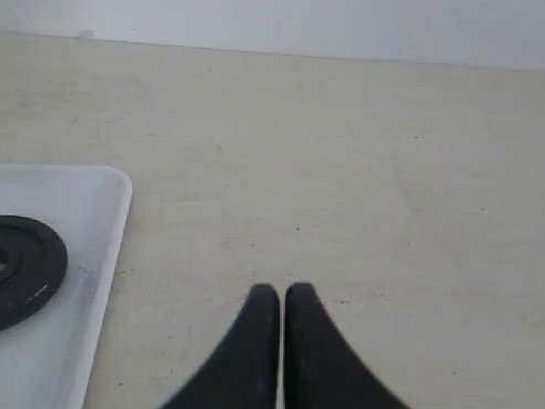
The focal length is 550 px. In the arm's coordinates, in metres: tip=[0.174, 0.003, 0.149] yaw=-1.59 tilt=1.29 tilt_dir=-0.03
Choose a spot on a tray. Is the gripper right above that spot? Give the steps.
Tray: at (70, 298)
Going straight down, the gripper lands: below the picture
Error right in the picture ≈ -0.121 m
Error up in the picture ≈ 0.147 m
Picture right, in the arm's axes = (cos(yaw), sin(yaw)) = (cos(-1.59), sin(-1.59)) = (-0.019, -1.000)
Picture up, in the arm's axes = (-sin(yaw), cos(yaw)) = (1.000, -0.019)
Move = error right × picture right + error up × picture up = -0.121 × (-0.019, -1.000) + 0.147 × (1.000, -0.019) = (0.149, 0.118) m
New position = tip + move = (0.174, 0.003) + (0.149, 0.118) = (0.323, 0.121) m
Distance to move = √(0.149² + 0.118²) = 0.190 m
Lined up (within 0.02 m)? 0.190 ≥ 0.02, so no
